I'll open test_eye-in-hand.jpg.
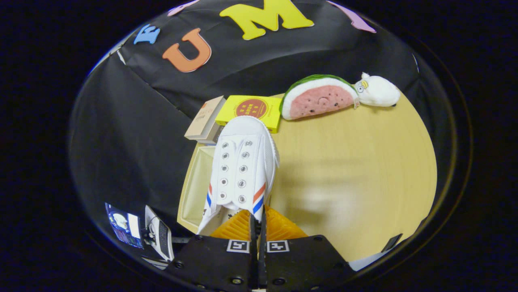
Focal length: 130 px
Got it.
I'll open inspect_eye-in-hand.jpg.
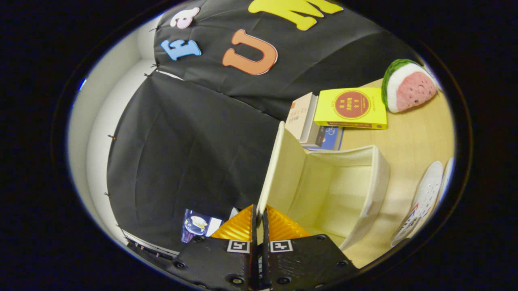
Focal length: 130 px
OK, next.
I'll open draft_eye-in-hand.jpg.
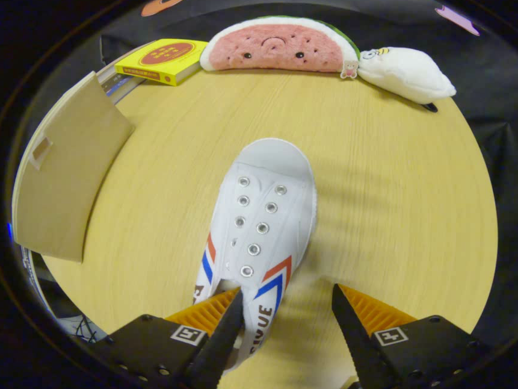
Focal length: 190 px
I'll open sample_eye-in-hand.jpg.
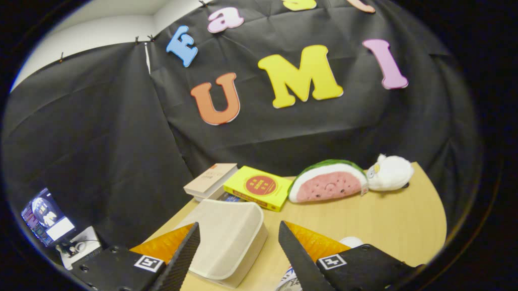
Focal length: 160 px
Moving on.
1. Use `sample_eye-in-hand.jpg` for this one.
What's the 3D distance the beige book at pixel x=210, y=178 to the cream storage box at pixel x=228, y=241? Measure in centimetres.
about 45.9 cm
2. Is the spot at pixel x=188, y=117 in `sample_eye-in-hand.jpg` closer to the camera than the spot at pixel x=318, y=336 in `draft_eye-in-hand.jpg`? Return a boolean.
false
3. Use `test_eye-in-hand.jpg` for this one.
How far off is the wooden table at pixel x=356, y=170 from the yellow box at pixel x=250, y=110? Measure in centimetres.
about 46.6 cm
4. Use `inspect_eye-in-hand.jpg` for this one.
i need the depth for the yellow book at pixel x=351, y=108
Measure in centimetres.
about 35.7 cm
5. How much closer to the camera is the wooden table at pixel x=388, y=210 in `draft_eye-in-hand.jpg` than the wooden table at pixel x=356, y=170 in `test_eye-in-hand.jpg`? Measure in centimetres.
13.3 cm
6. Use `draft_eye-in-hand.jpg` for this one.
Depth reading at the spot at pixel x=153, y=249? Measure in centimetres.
about 17.6 cm
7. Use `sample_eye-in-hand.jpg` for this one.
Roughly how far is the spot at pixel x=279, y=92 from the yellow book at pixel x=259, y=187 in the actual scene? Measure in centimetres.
about 50.3 cm
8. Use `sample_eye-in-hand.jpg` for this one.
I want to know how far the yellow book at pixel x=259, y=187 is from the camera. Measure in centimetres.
about 62.3 cm
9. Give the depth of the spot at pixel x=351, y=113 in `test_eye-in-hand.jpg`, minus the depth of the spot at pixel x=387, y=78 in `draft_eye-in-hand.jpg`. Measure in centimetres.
19.8 cm
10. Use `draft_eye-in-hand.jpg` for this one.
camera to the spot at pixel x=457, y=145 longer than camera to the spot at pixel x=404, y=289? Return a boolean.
true
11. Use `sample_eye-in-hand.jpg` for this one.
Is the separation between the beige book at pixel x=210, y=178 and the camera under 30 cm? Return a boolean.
false
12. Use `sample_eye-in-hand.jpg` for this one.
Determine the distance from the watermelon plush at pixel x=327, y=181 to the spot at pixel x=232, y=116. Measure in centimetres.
about 61.9 cm
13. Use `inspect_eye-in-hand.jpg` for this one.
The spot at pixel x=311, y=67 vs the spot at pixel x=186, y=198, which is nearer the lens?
the spot at pixel x=311, y=67
